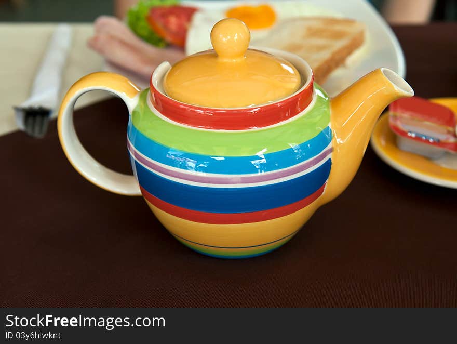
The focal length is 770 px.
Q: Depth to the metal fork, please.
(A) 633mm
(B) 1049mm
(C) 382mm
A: A
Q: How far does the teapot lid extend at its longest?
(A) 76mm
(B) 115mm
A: A
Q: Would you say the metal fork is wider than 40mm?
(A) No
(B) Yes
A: A
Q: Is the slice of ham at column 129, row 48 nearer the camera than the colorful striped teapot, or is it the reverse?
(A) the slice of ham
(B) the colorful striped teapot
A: B
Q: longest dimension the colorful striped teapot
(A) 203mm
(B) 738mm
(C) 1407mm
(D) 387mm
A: A
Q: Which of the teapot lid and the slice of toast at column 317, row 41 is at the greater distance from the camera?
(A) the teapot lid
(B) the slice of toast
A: B
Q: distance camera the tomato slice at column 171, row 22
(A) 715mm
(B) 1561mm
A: A
